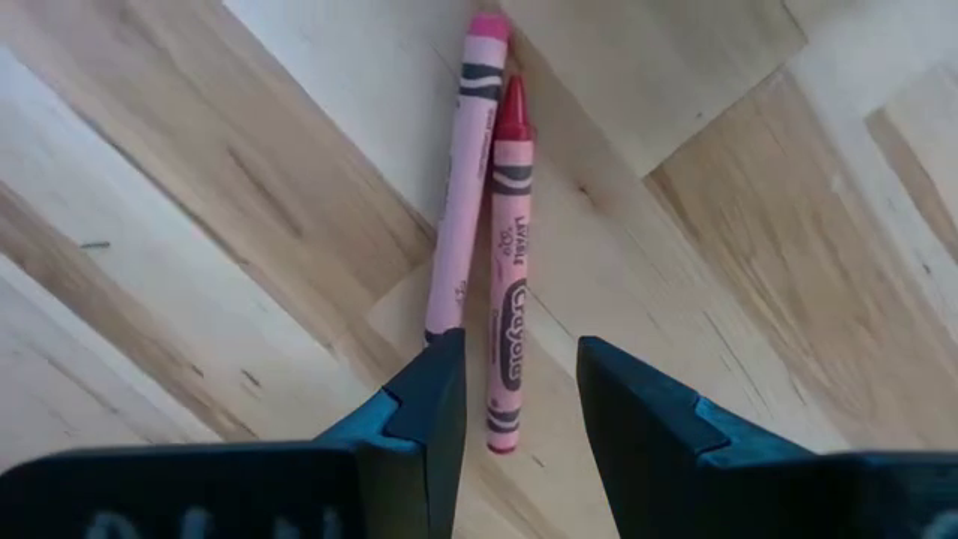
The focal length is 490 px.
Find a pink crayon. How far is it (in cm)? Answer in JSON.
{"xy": [514, 147], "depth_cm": 10.4}
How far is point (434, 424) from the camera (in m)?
0.07
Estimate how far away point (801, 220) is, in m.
0.11
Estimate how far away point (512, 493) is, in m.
0.14
